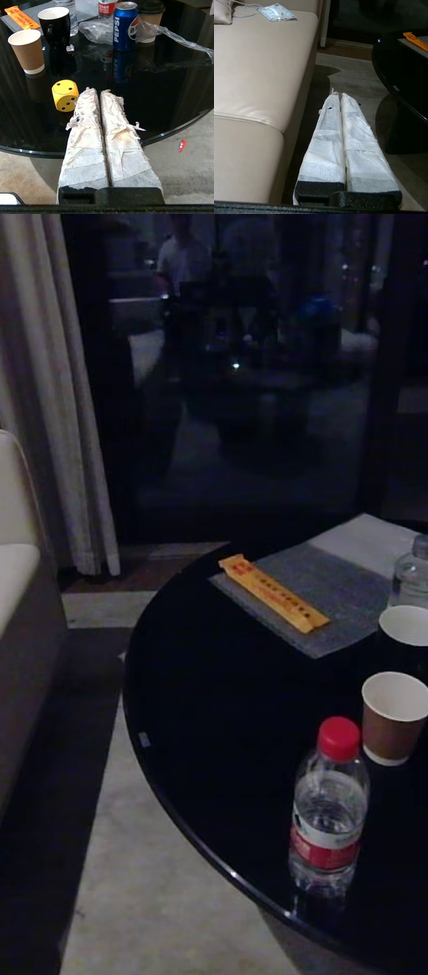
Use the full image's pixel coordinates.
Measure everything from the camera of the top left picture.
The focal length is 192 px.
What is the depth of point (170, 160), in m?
0.757
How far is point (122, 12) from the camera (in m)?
0.480
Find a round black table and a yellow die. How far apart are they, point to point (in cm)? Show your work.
Round black table: at (188, 98), depth ≈ 40.4 cm
Yellow die: at (65, 95), depth ≈ 36.9 cm
Offset across the image ≈ 25.8 cm
Depth offset = 40.4 - 36.9 = 3.5 cm
Distance = sqrt(offset across the image^2 + depth offset^2) = sqrt(25.8^2 + 3.5^2) = 26.0 cm
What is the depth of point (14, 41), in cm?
46.6
